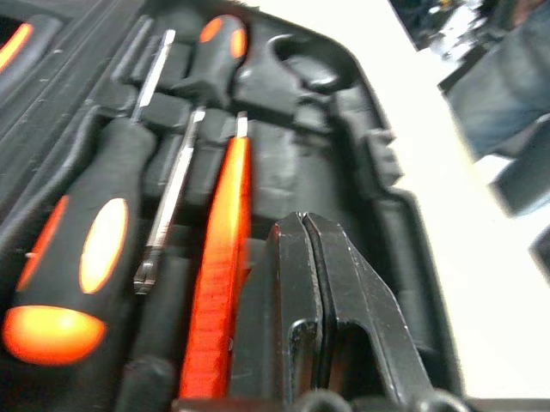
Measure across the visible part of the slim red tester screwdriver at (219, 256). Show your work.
Actual span ≈ 1.4 cm
Opposite edges: (202, 254), (246, 261)
Apparent span = √((246 − 202)² + (261 − 254)²) = 45 px
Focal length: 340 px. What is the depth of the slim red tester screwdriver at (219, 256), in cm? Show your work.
Distance from the camera = focal length × actual span / apparent span = 340 × 1.4 / 45 = 10.6 cm
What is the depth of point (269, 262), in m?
0.074
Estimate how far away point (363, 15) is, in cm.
37.0
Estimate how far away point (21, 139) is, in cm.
10.1
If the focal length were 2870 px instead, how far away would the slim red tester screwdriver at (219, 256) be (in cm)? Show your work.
Distance from the camera = focal length × actual span / apparent span = 2870 × 1.4 / 45 = 89.3 cm
